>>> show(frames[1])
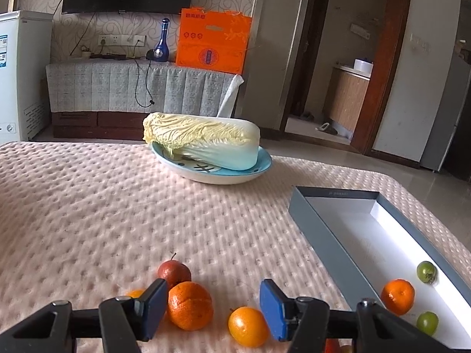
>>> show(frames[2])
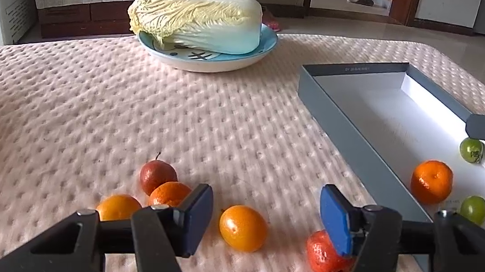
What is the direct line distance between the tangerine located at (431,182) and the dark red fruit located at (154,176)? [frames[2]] Best guess: 0.225 metres.
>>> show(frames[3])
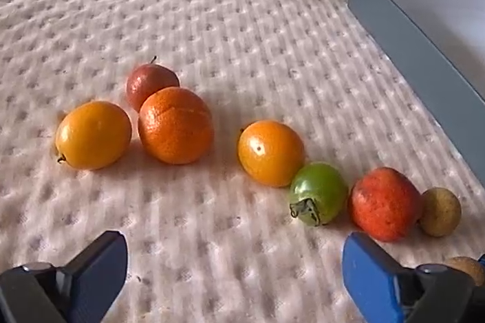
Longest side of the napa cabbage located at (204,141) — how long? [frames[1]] close to 0.191 metres
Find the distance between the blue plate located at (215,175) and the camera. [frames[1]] Roughly 0.403 metres.
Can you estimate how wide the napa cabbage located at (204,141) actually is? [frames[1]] About 0.074 metres.
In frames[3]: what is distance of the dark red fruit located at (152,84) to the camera It's 0.273 metres away.
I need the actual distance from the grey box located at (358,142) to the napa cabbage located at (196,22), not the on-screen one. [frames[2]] Around 0.273 metres.
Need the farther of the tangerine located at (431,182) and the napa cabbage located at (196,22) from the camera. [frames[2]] It's the napa cabbage.
